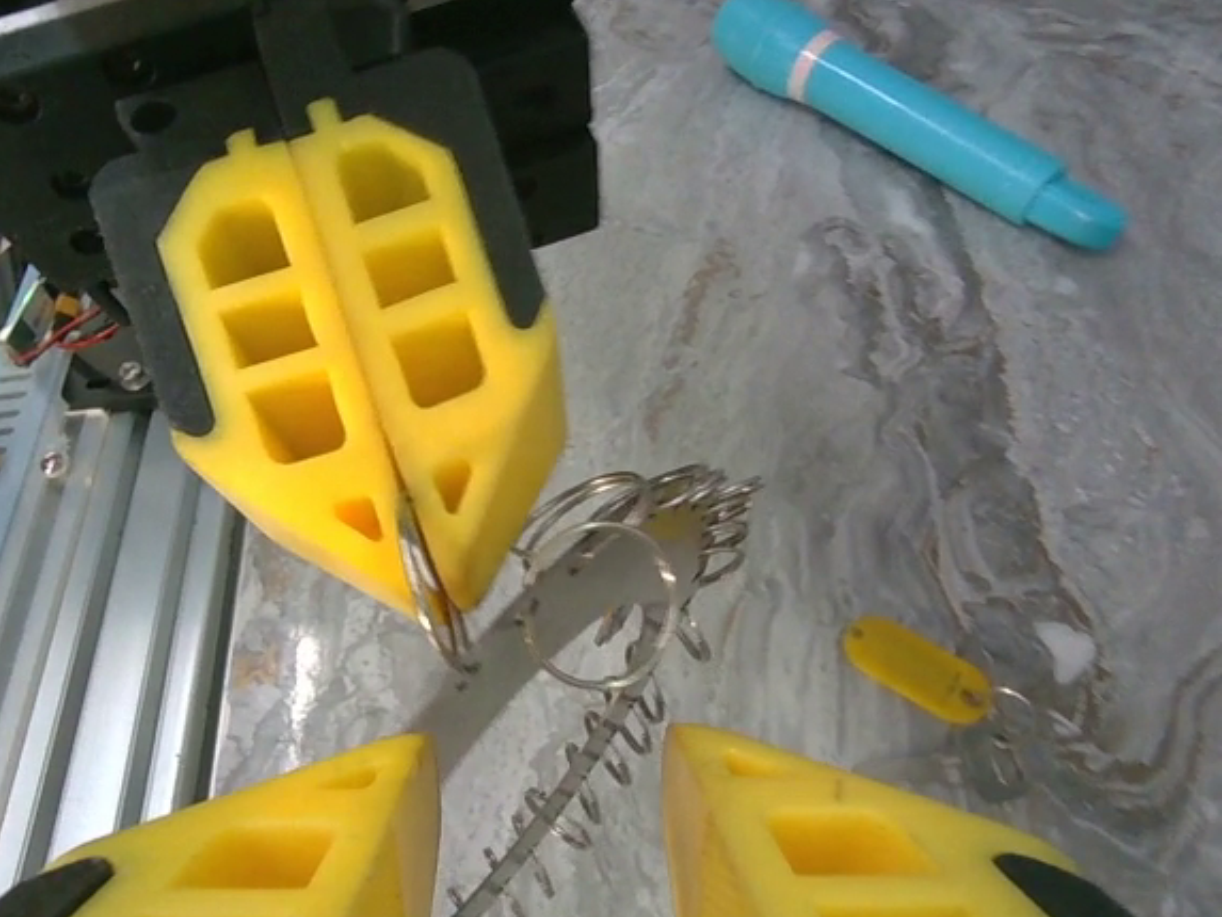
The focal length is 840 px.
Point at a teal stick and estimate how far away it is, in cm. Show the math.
Pixel: (913, 103)
Edges: (718, 15), (1125, 229)
Size in the image = √((1125 − 718)² + (229 − 15)²) = 460 px
Actual size ≈ 23.3 cm
Depth = focal length × actual size / size in the image = 840 × 23.3 / 460 = 42.5 cm
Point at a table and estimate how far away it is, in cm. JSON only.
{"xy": [881, 369], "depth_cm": 35.3}
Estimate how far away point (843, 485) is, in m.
0.323
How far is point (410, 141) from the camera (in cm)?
10.8
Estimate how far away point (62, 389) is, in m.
0.372
